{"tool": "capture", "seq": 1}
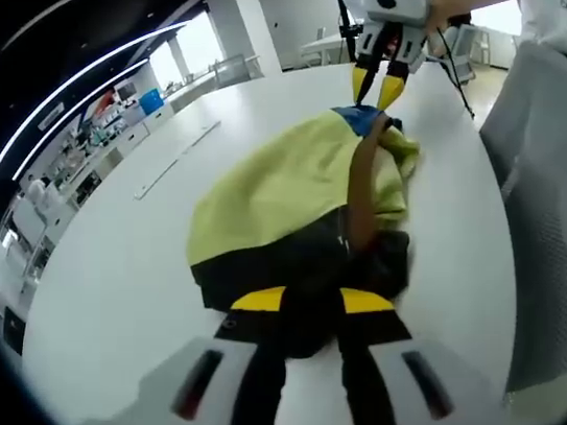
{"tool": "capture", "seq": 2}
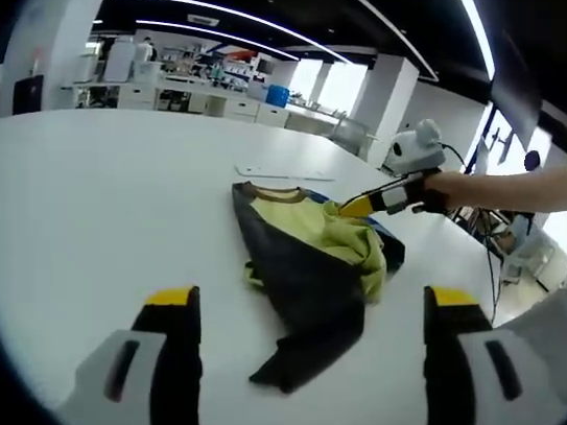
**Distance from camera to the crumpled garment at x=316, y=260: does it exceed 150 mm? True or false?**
true

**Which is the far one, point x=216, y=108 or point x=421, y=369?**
point x=216, y=108

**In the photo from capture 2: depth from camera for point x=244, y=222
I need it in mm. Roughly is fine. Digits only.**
316

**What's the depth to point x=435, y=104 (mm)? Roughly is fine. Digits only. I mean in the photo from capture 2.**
3785

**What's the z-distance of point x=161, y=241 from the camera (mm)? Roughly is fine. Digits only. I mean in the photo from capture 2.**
255

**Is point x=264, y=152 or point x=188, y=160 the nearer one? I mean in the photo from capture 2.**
point x=188, y=160

